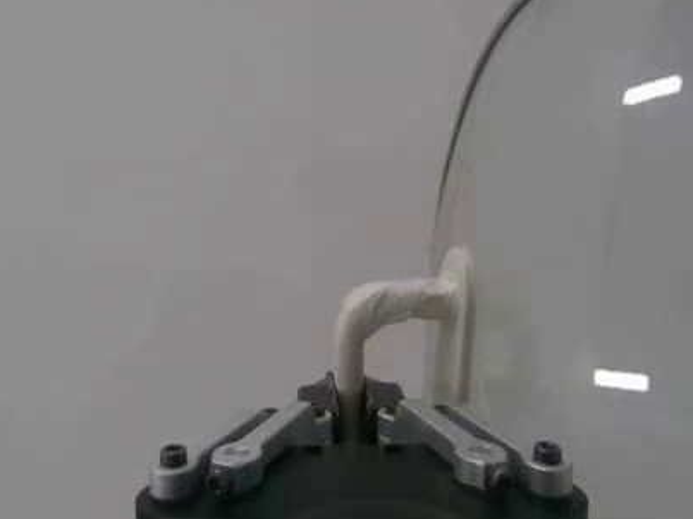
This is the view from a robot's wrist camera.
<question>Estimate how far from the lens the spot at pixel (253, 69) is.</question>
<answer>That's 627 mm.</answer>
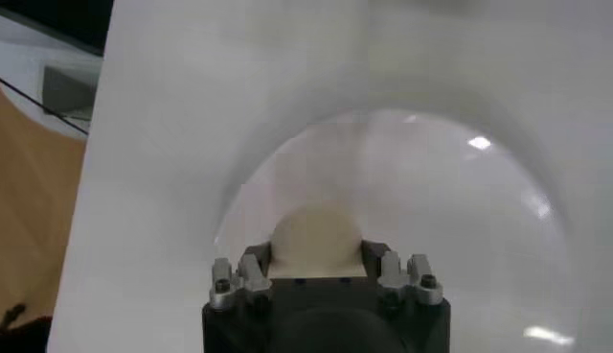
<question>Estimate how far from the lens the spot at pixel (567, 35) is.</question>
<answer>That's 295 mm.</answer>
